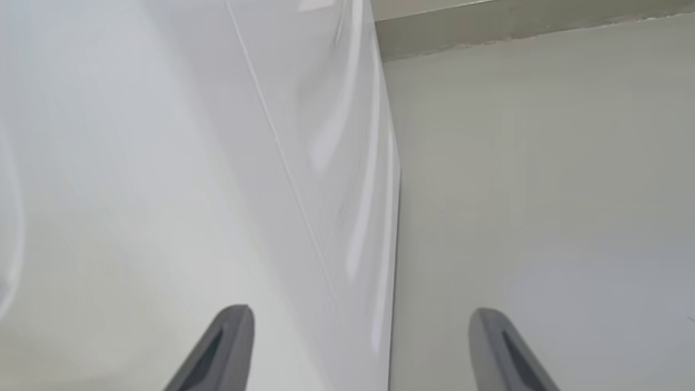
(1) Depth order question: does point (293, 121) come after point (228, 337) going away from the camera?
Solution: yep
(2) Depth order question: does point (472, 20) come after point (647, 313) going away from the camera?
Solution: yep
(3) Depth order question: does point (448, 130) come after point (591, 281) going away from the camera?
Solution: yep
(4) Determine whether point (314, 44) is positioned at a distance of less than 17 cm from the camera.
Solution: nope
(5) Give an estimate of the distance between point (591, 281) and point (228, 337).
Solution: 49.9 cm
